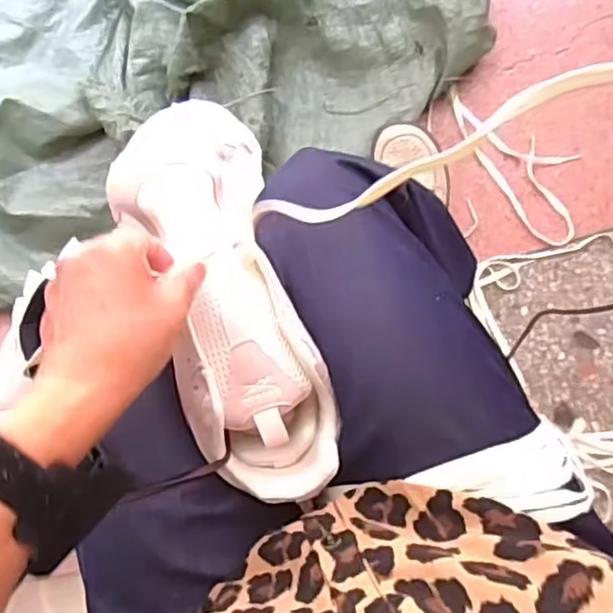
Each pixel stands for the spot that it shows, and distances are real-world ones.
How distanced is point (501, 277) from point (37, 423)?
0.728m

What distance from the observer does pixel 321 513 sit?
39.5 centimetres

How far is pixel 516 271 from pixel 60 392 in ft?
2.386

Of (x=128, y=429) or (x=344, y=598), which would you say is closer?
(x=344, y=598)

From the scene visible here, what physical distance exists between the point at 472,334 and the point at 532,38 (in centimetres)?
65.2

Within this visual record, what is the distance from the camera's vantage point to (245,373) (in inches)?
15.46

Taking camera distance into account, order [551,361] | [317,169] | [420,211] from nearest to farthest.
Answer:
[317,169]
[420,211]
[551,361]

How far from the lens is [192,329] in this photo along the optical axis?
0.389m

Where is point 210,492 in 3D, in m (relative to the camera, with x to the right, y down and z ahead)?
(-0.063, 0.121, 0.413)

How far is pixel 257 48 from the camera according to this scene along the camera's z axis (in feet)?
2.829

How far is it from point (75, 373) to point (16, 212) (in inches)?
27.30

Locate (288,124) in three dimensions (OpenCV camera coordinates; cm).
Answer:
(-2.7, -25.1, 90.8)

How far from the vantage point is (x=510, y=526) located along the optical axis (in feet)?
1.183

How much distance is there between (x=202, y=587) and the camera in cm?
38.9

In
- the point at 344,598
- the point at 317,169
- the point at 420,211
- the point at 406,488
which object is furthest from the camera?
the point at 420,211

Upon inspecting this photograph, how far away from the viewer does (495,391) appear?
41.6 cm

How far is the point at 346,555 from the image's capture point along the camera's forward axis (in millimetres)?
357

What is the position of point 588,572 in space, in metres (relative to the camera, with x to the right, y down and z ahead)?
(0.127, 0.121, 0.305)

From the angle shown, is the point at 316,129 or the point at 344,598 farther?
the point at 316,129

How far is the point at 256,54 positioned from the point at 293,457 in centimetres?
61.0

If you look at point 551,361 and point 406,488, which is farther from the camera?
point 551,361

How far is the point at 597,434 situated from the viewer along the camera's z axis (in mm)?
854

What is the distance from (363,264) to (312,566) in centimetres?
18.3
